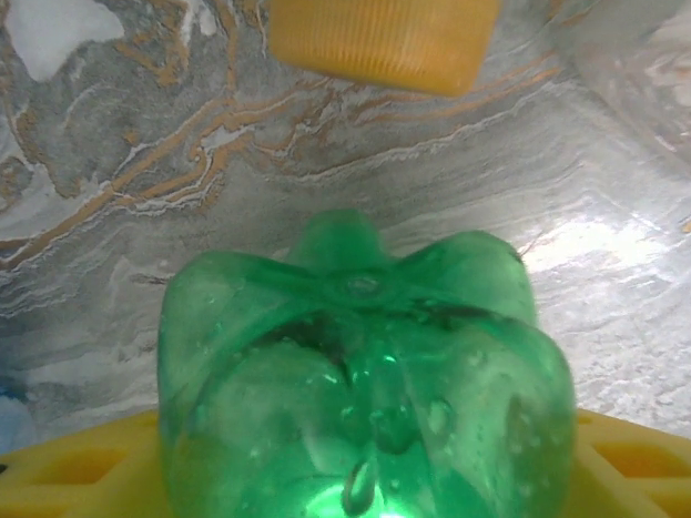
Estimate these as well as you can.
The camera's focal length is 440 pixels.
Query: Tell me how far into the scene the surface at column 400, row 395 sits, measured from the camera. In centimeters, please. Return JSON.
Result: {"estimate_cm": 5.0}
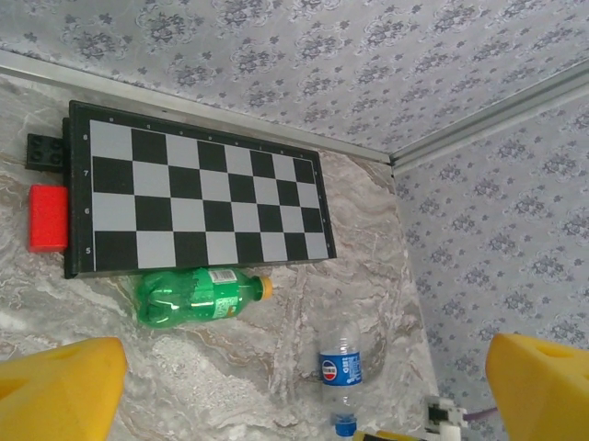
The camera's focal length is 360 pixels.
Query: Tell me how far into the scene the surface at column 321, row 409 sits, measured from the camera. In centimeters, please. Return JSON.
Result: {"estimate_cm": 52.0}
